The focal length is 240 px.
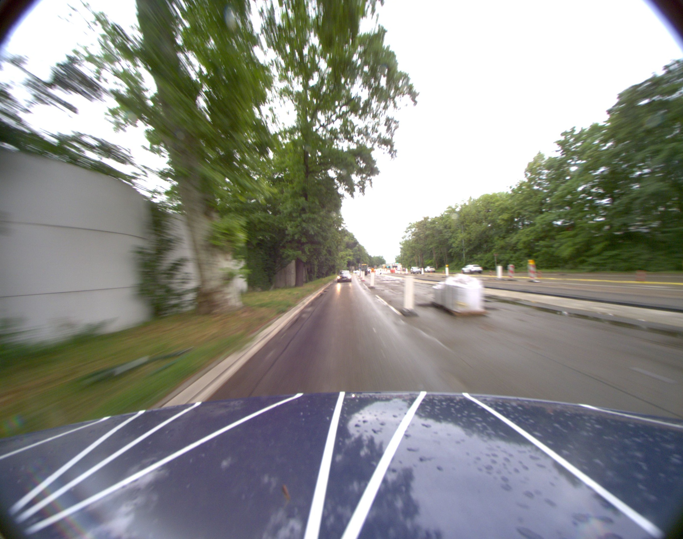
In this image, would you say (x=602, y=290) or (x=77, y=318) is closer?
(x=77, y=318)

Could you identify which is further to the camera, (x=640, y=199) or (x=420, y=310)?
(x=640, y=199)

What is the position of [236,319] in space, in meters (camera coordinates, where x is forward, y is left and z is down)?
(6.96, 3.10, 1.38)

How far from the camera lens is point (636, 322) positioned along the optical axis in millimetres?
6447

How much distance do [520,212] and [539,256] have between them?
8.18 meters

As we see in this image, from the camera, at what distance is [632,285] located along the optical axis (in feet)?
44.7

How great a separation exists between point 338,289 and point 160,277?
14309mm

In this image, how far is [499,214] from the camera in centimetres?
4087

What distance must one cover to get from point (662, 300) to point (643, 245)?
1866 cm

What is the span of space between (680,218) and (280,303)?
29.4 metres

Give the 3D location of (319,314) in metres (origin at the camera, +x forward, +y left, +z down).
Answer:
(9.04, 0.88, 1.60)

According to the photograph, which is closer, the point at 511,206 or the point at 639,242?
the point at 639,242

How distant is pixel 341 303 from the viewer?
11562mm

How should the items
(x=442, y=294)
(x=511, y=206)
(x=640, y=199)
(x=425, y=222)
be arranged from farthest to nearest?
1. (x=425, y=222)
2. (x=511, y=206)
3. (x=640, y=199)
4. (x=442, y=294)

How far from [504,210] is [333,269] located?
35765mm

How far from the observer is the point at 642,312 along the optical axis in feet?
24.2

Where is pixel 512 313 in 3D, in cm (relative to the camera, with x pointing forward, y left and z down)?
(825, -583, 142)

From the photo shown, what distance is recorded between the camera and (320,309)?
33.1ft

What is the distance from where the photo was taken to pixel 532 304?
32.1 ft

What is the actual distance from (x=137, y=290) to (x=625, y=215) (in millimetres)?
33631

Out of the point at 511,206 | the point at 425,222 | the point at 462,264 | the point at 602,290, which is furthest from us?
the point at 425,222

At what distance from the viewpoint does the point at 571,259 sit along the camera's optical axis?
2853 cm

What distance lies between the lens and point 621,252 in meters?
21.9
